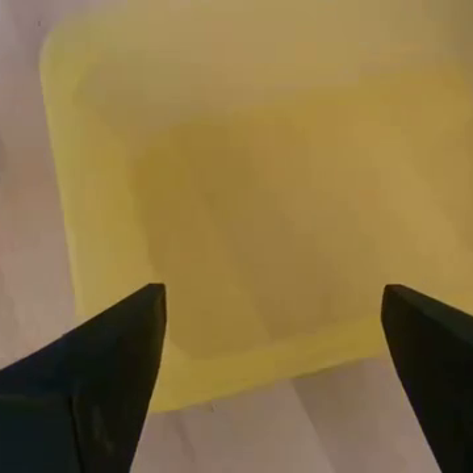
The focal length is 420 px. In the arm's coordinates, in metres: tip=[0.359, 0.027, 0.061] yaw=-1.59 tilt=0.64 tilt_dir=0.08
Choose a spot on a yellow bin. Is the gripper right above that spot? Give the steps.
Yellow bin: pixel (318, 149)
Going straight down, the gripper lands at: (267, 326)
Error right in the image ~ 0.026 m
Error up in the image ~ 0.083 m
Image right, in the arm's axes = (cos(yaw), sin(yaw)) = (cos(-1.59), sin(-1.59)) = (-0.019, -1.000)
Image up, in the arm's axes = (-sin(yaw), cos(yaw)) = (1.000, -0.019)
Move = error right * image right + error up * image up = 0.026 * (-0.019, -1.000) + 0.083 * (1.000, -0.019) = (0.083, -0.028) m
Target = tip + move = (0.359, 0.027) + (0.083, -0.028) = (0.442, -0.001) m
Distance to move = sqrt(0.083**2 + (-0.028)**2) = 0.088 m
Lined up (within 0.02 m)? 0.088 >= 0.02, so no
